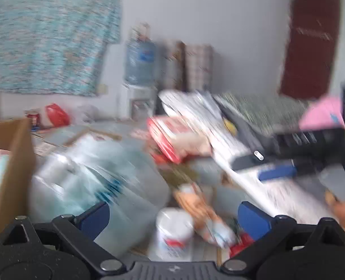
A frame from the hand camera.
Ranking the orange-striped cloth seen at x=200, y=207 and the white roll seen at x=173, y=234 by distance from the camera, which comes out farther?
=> the orange-striped cloth
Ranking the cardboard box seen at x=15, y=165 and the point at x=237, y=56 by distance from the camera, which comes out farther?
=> the point at x=237, y=56
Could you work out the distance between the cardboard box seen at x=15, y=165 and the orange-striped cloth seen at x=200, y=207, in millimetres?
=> 302 millimetres
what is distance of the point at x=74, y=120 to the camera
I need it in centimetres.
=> 167.3 centimetres
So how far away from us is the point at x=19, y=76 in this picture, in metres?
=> 1.372 metres
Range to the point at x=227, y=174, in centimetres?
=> 47.6 centimetres
